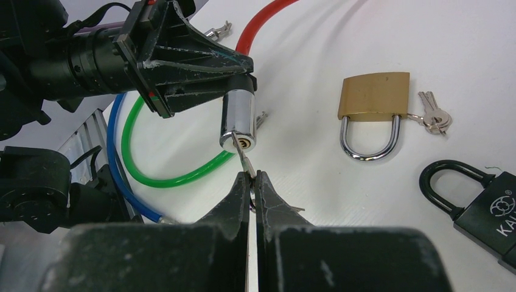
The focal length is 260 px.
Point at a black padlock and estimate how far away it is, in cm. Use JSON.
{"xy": [484, 220], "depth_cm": 17.8}
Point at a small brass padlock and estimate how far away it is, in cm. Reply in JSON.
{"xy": [375, 92], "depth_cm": 27.1}
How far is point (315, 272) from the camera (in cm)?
3.1
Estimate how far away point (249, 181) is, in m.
0.124
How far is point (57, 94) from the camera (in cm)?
24.0
